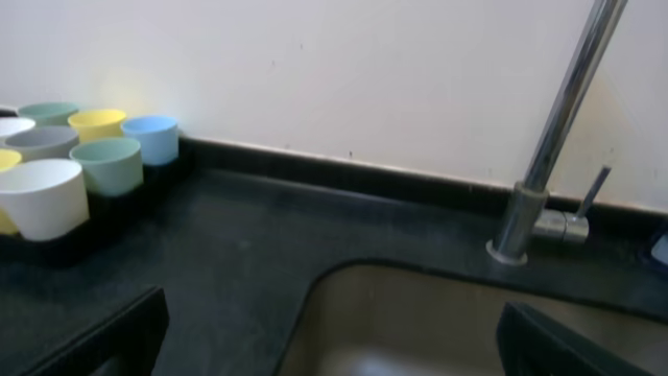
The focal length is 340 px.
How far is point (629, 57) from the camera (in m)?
0.395
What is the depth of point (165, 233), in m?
0.418
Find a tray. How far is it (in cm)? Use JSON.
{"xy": [58, 252], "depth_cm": 35.1}
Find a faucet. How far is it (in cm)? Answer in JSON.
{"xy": [527, 219], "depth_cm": 39.2}
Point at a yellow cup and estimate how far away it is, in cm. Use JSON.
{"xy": [96, 123], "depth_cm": 52.5}
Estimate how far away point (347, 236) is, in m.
0.435
